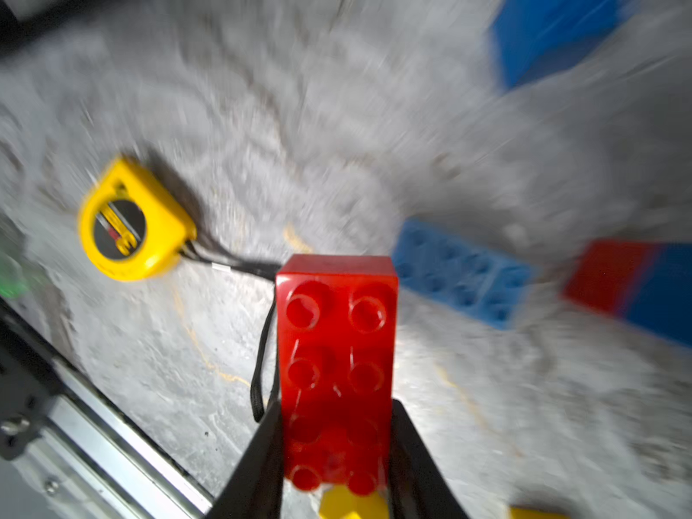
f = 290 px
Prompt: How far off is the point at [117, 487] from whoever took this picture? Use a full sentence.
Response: The distance from the camera to the point at [117, 487] is 20.6 centimeters.

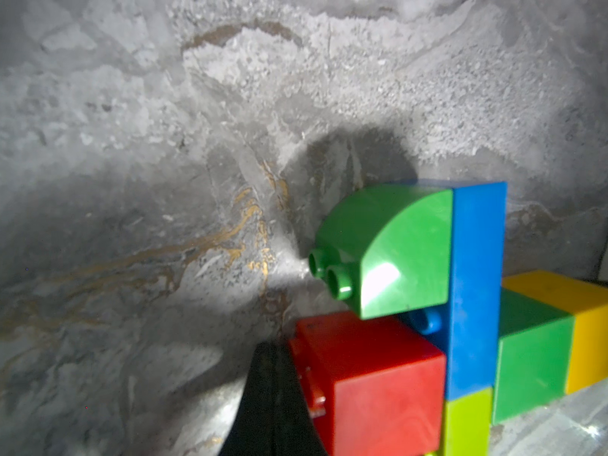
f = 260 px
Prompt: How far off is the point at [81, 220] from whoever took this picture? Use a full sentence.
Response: The distance from the camera to the point at [81, 220] is 6.9 centimeters.

